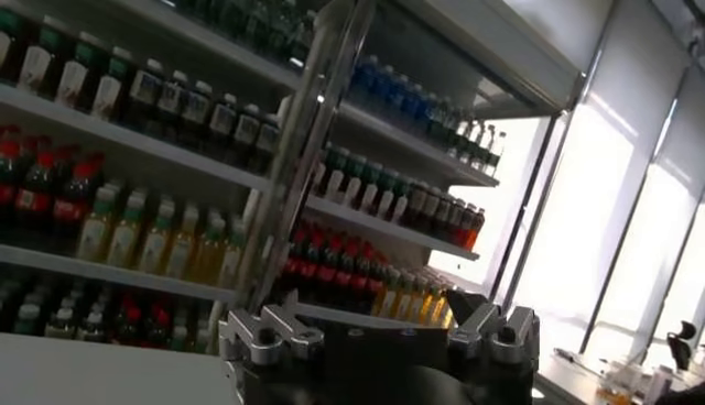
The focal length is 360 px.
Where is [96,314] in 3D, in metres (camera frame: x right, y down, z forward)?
(-0.690, 0.284, 0.970)

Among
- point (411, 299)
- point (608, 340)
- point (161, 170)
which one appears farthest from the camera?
point (608, 340)

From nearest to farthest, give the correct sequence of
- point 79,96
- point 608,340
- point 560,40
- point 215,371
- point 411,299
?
1. point 215,371
2. point 79,96
3. point 411,299
4. point 560,40
5. point 608,340

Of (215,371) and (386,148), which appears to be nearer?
(215,371)

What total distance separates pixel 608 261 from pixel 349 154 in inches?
111.08

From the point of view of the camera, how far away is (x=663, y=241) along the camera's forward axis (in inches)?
133.28

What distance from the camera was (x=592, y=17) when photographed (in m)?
2.439

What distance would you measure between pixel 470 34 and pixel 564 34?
1476 millimetres

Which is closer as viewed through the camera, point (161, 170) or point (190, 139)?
point (190, 139)

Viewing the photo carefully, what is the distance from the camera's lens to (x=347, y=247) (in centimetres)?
130.6

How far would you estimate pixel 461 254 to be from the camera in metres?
1.527

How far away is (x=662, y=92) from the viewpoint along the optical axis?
298.2 cm

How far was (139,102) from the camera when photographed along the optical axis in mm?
962

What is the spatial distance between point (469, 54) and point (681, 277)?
3779 millimetres

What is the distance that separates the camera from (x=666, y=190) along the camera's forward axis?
10.725 feet

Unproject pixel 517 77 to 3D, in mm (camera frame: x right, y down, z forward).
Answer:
(679, -541, 1492)

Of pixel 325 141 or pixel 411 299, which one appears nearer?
pixel 325 141

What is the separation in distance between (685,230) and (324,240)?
405.8 centimetres

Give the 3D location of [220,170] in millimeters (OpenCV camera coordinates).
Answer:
(-384, -113, 1058)

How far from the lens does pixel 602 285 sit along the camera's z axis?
3020 mm

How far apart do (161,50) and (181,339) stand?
3.004 ft

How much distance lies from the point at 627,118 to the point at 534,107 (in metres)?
1.751

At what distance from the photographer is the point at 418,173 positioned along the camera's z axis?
1.746 metres
